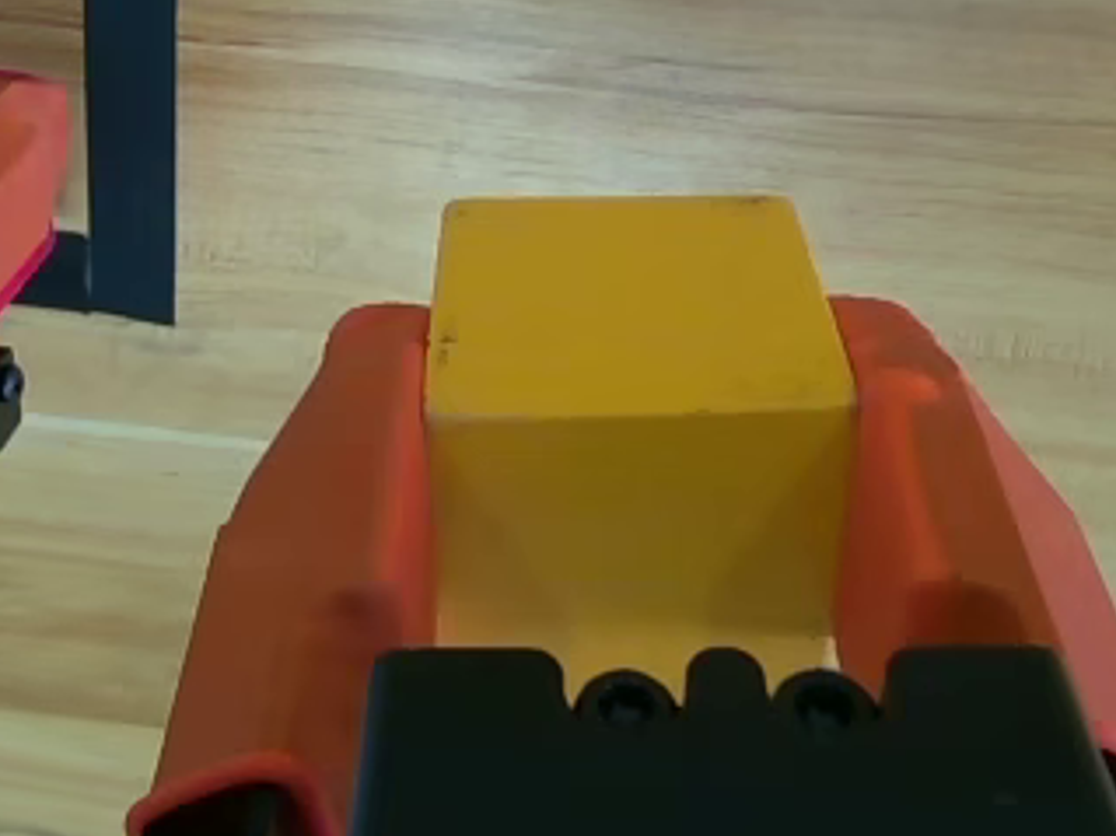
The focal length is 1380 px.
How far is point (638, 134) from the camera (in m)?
0.295
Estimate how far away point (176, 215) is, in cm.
30.7
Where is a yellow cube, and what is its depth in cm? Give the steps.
Position in the image: (645, 400)
Edge pixels: (432, 447), (851, 441)
Size in pixels = sqrt((851 - 432)^2 + (447 - 441)^2) = 419 px
Actual size: about 3.9 cm
Distance from the camera = focal length * actual size / size in pixels = 1380 * 3.9 / 419 = 12.8 cm
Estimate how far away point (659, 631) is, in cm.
13.8
